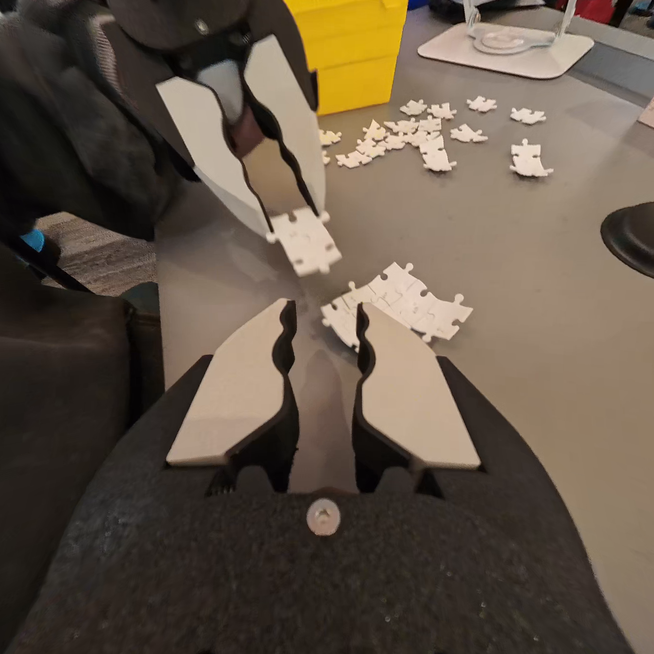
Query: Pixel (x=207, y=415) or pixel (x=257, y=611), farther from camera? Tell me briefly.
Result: Pixel (x=207, y=415).
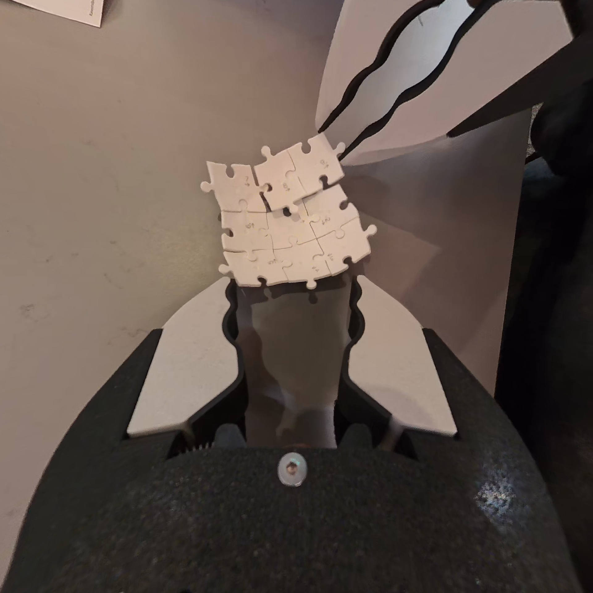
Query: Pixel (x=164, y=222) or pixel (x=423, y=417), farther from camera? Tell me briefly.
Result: Pixel (x=164, y=222).
